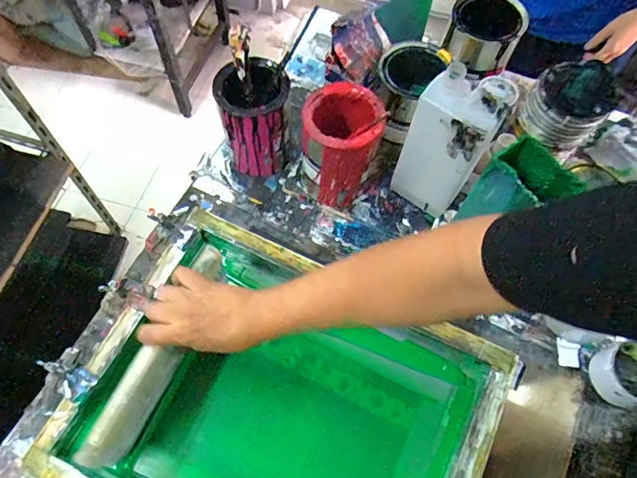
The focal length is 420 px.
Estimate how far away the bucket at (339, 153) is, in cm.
62.7
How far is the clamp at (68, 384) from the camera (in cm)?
52.0
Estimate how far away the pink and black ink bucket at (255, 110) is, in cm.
63.6
